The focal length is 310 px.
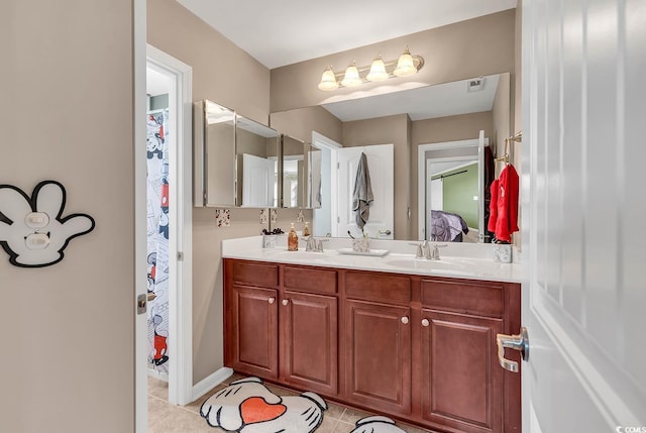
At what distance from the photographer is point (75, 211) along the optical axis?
0.95 meters

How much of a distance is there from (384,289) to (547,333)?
4.06ft

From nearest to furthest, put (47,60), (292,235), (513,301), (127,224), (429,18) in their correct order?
(47,60), (127,224), (513,301), (429,18), (292,235)

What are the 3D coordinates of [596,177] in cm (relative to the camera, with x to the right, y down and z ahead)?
(32, -5, 36)

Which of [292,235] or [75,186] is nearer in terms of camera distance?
[75,186]

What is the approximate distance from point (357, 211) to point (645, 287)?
2210mm

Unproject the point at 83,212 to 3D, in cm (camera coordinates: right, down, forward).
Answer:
(-76, -1, 97)

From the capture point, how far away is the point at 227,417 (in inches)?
71.1

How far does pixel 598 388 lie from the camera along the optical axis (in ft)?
1.11

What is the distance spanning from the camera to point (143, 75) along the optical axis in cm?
113

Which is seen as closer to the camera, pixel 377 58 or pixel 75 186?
pixel 75 186

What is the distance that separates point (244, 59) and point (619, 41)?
260cm

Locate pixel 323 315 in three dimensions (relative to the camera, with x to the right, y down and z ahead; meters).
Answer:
(0.00, 0.62, 1.92)

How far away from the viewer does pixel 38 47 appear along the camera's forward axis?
87cm

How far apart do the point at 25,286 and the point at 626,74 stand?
4.25 ft

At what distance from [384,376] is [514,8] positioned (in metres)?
2.39

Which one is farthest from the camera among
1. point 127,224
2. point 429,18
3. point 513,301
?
point 429,18

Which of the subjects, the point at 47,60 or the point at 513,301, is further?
the point at 513,301

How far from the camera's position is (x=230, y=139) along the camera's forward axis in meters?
2.22

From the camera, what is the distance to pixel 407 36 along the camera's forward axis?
2.24 metres

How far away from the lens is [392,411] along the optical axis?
1725mm

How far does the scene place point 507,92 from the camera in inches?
77.1

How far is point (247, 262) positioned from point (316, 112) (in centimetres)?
137
